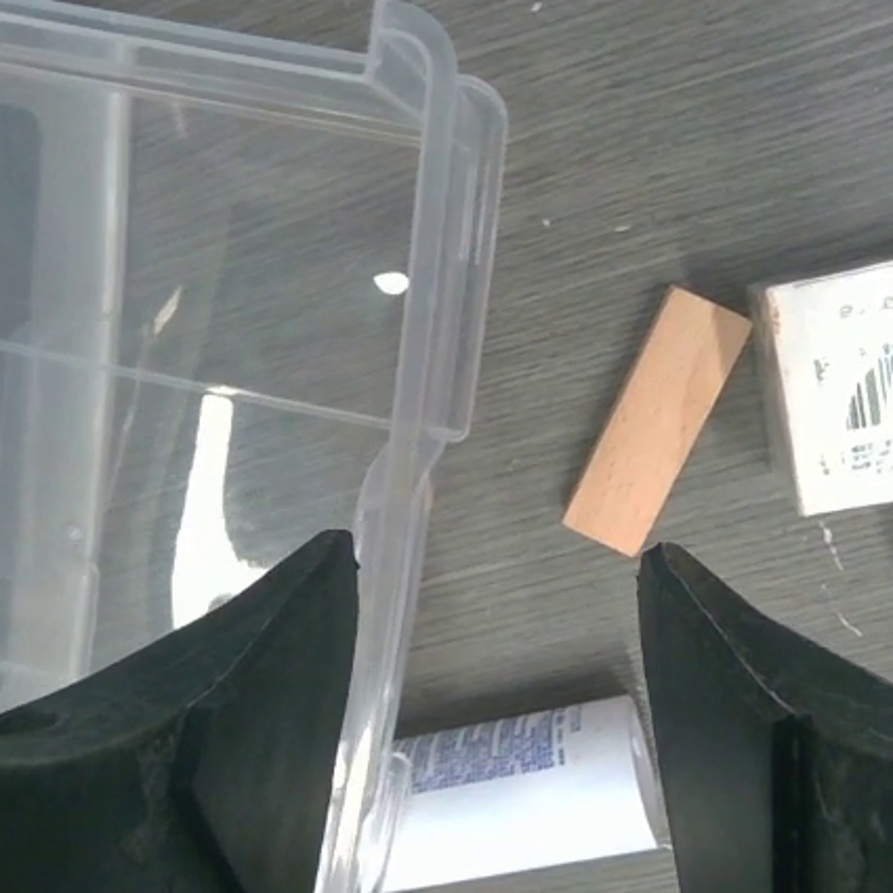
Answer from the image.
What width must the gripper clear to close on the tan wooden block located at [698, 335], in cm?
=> approx. 2.4 cm
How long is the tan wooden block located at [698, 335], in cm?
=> approx. 7.3 cm
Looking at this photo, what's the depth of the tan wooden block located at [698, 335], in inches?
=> approx. 9.7 in
